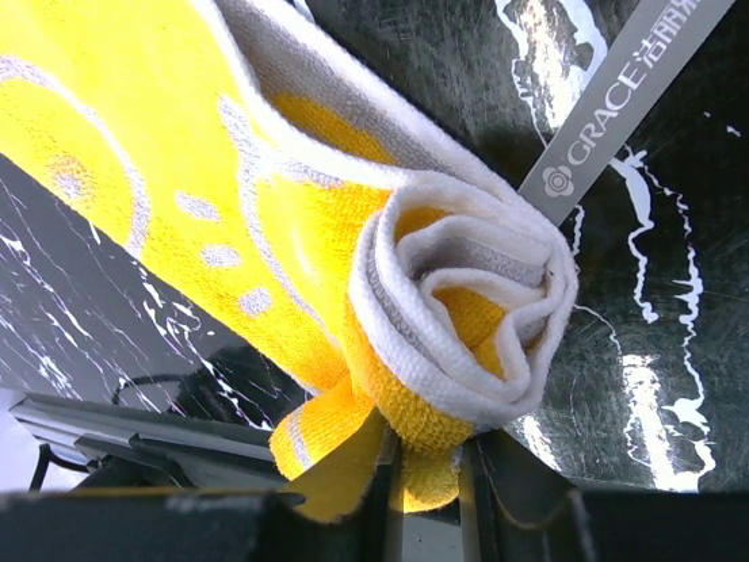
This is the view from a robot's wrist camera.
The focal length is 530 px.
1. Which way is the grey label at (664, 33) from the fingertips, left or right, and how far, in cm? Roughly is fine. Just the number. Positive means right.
4
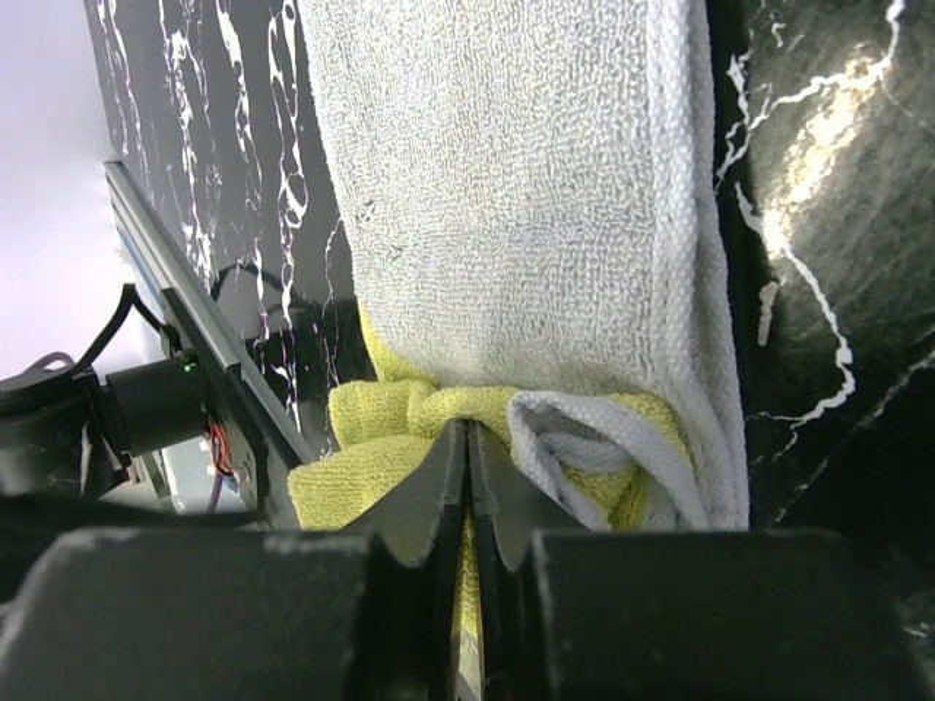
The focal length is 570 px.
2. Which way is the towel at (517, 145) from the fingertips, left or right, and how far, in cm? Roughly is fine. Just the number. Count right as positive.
1
